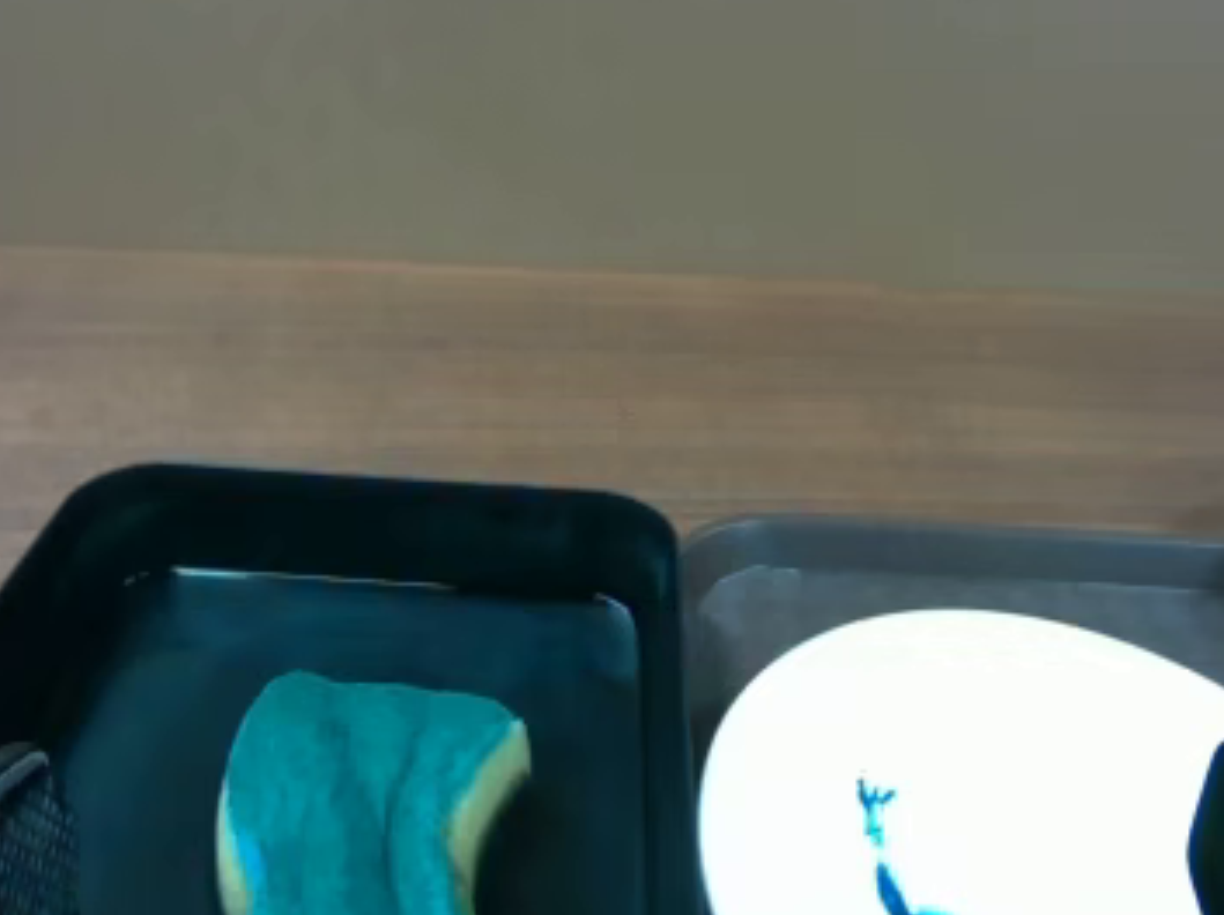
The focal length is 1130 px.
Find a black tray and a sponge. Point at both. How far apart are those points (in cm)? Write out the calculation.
Black tray: pixel (206, 580), depth ~ 36.3 cm
Sponge: pixel (376, 767), depth ~ 26.6 cm
Difference across the image ~ 8.3 cm
Depth difference = 36.3 - 26.6 = 9.7 cm
Straight-line distance = sqrt(difference across the image**2 + depth difference**2) = sqrt(8.3**2 + 9.7**2) = 12.8 cm
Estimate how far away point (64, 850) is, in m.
0.096
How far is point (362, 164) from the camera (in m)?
0.576
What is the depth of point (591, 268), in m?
0.615
